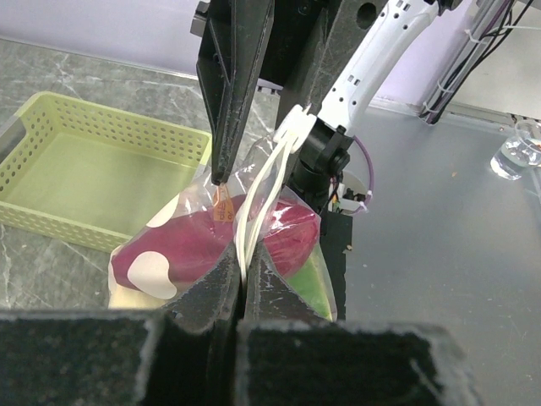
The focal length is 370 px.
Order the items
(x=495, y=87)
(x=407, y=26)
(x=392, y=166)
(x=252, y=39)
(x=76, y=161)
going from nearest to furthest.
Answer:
(x=252, y=39), (x=407, y=26), (x=76, y=161), (x=392, y=166), (x=495, y=87)

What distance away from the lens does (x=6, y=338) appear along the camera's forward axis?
3.2 centimetres

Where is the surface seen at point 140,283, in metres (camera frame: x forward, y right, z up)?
(0.179, -0.064, -0.040)

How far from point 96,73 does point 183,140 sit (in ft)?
1.006

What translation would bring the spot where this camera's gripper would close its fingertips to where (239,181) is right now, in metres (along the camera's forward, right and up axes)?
(0.013, -0.005, 0.028)

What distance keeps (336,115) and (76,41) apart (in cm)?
63.9

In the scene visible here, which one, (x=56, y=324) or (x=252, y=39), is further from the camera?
(x=252, y=39)

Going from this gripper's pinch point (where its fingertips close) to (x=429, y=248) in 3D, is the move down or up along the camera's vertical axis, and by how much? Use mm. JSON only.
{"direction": "down", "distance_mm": 57}

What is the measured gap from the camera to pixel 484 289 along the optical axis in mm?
579

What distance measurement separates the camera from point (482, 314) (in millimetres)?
553

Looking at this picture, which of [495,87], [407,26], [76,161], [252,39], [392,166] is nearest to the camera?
[252,39]

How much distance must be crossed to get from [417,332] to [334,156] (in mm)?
502

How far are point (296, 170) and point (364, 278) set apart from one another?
0.201 metres

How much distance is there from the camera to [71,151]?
61.0cm

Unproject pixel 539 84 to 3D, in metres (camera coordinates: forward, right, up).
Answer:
(0.863, 0.635, 0.280)

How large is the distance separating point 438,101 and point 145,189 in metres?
0.615

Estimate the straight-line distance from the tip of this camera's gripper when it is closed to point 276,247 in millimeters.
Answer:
12

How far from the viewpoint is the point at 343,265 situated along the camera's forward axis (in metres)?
0.562

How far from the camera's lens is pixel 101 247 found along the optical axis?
0.504 metres

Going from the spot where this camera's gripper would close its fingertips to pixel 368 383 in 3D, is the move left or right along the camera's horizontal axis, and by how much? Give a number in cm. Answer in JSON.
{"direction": "right", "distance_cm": 1.6}

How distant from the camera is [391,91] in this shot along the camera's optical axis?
0.808 m

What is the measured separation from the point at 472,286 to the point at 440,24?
47.8 centimetres

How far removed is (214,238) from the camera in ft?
0.534

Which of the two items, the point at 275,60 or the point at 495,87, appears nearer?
the point at 275,60

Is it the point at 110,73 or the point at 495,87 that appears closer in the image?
the point at 110,73

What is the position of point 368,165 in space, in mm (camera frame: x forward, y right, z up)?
(694, 186, 71)

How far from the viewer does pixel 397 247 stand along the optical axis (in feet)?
1.966
